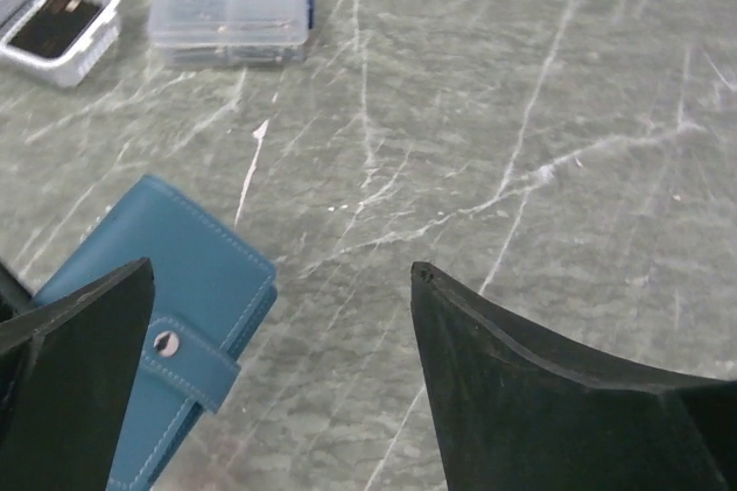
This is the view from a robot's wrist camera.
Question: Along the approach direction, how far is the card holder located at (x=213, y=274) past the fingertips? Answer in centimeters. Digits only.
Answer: 4

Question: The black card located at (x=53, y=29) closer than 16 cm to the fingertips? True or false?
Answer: False.

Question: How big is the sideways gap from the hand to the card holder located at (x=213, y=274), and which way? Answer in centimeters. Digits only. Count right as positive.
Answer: -3

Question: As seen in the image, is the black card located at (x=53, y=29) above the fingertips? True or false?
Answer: True.

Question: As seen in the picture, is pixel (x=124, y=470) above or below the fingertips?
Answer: Below.

